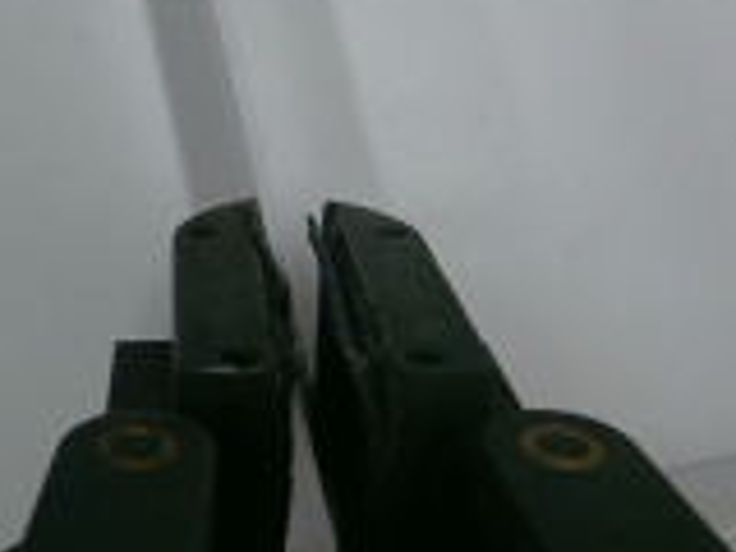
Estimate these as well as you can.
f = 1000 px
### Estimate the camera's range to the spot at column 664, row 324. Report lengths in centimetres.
Looks like 20.0 centimetres.

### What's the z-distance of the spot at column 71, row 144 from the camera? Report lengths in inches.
It's roughly 7.4 inches from the lens.

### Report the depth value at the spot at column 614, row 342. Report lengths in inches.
Close to 7.8 inches.

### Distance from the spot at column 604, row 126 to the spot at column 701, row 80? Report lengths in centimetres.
Straight line: 2.0 centimetres.

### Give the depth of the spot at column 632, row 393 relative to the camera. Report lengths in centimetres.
Its depth is about 19.8 centimetres.

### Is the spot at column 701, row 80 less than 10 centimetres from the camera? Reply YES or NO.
NO

